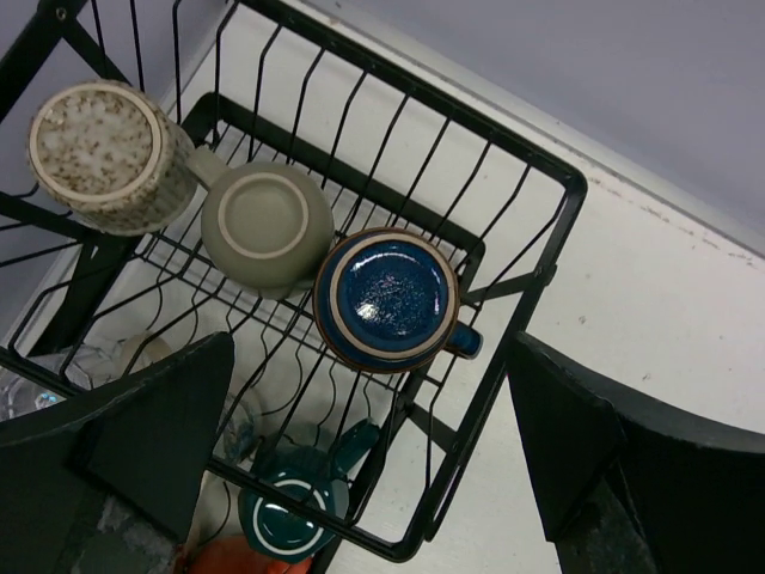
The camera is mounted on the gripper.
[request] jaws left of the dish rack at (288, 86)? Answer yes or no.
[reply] No
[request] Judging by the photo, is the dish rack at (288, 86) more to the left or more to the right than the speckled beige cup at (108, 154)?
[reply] Right
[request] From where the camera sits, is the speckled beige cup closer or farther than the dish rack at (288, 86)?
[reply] Closer
